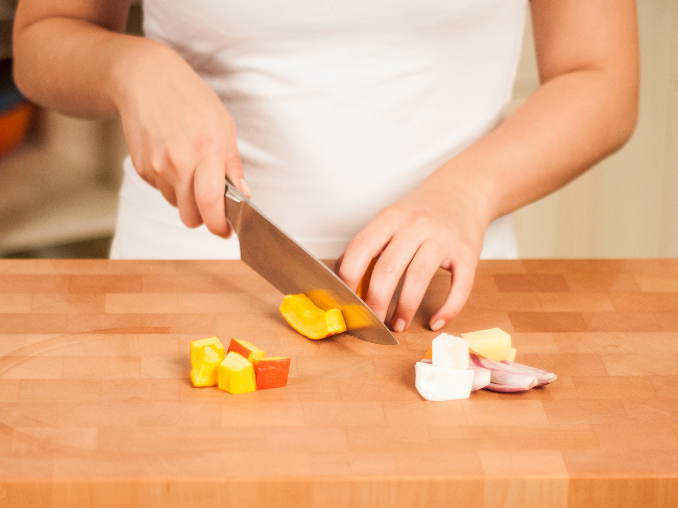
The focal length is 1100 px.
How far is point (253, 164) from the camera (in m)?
1.189
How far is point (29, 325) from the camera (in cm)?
97.9
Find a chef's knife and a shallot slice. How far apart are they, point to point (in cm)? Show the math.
Chef's knife: pixel (297, 268), depth ≈ 99.0 cm
Shallot slice: pixel (504, 375), depth ≈ 90.1 cm
Offset across the image ≈ 19.3 cm
Depth offset = 99.0 - 90.1 = 8.9 cm
Total distance = √(offset across the image² + depth offset²) = √(19.3² + 8.9²) = 21.3 cm
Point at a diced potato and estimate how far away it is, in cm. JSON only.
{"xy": [489, 343], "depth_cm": 93.2}
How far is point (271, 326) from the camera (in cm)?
100.2
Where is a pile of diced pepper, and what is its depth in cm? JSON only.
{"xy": [236, 366], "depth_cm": 89.0}
